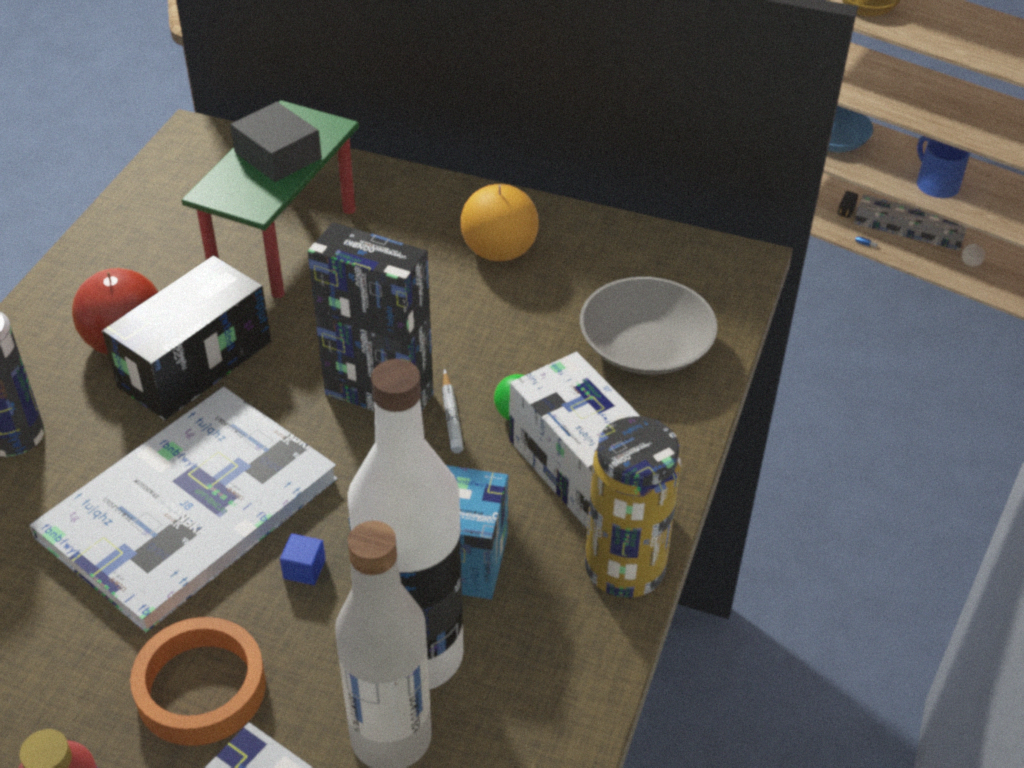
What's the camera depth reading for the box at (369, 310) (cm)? 117.1
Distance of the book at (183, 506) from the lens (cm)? 115.7
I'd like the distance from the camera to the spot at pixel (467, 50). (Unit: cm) 146.0
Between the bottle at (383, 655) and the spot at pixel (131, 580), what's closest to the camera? bottle at (383, 655)
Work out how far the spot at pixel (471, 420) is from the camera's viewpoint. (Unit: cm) 125.5
